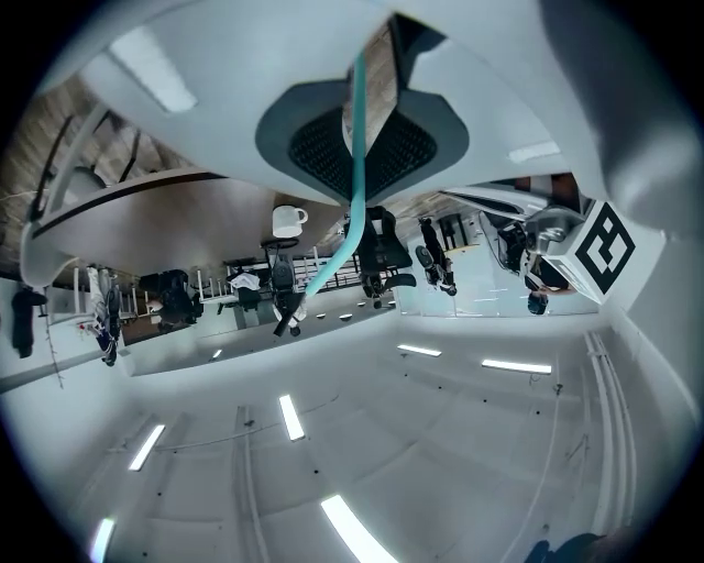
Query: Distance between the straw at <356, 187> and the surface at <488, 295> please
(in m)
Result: 4.41 metres
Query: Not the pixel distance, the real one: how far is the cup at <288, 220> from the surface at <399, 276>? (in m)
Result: 1.03 metres
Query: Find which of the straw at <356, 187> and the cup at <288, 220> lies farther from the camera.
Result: The cup
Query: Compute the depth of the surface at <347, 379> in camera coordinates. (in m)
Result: 4.41 metres
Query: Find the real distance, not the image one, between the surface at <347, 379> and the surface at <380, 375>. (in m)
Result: 0.96 metres
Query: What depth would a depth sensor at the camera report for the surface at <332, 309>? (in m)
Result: 5.38 metres
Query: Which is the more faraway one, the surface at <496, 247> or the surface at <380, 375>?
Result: The surface at <380, 375>
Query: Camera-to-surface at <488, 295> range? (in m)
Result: 3.22 metres
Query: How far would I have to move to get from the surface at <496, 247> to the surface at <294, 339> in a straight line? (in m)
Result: 5.42 metres
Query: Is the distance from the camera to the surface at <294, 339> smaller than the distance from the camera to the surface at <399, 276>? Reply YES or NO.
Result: NO
